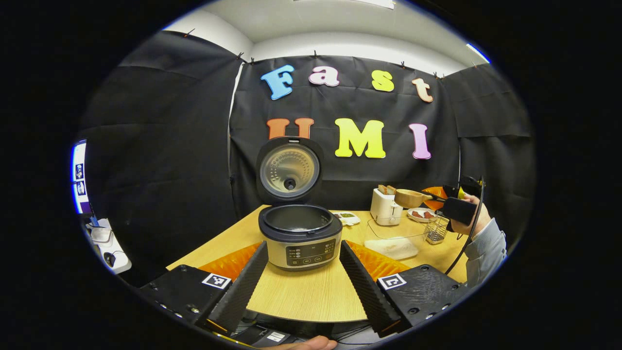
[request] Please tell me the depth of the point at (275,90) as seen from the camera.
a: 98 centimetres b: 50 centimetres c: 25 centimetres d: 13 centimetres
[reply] a
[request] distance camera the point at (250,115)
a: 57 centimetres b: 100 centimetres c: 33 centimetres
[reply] b
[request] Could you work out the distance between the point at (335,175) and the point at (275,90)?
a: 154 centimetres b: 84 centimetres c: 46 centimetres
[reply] b
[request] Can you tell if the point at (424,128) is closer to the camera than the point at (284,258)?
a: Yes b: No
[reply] b
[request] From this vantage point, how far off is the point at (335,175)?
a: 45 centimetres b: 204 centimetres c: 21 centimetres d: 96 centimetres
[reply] d
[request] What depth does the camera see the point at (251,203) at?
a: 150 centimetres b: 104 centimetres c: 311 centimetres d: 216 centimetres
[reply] b
